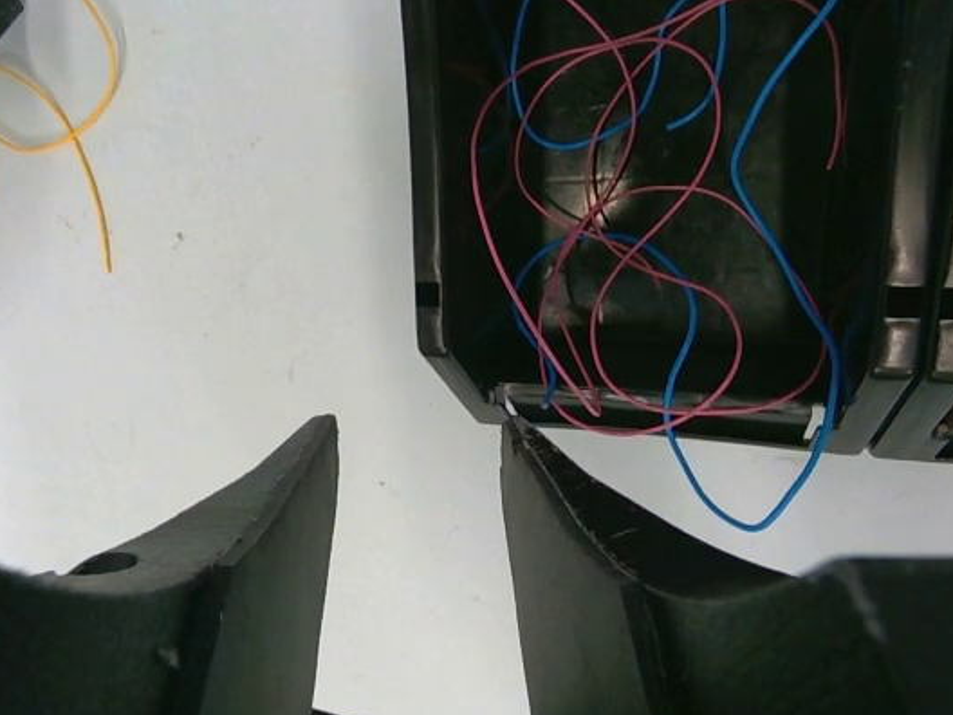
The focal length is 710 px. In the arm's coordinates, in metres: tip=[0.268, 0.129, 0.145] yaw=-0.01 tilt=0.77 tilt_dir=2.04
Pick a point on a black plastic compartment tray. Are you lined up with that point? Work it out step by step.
Black plastic compartment tray: at (854, 235)
Where the gripper would land if lowered vertically: (538, 341)
Gap right in the picture ≈ 0.087 m
Gap up in the picture ≈ 0.037 m
Picture right, in the arm's axes = (cos(yaw), sin(yaw)) = (cos(-0.01), sin(-0.01)) = (1.000, -0.010)
Picture up, in the arm's axes = (-sin(yaw), cos(yaw)) = (0.010, 1.000)
Move = gap right · picture right + gap up · picture up = 0.087 · (1.000, -0.010) + 0.037 · (0.010, 1.000) = (0.087, 0.036) m
Goal = tip + move = (0.268, 0.129) + (0.087, 0.036) = (0.355, 0.165) m
Length of the move = √(0.087² + 0.036²) = 0.094 m
Lined up (within 0.02 m)? 0.094 ≥ 0.02, so no
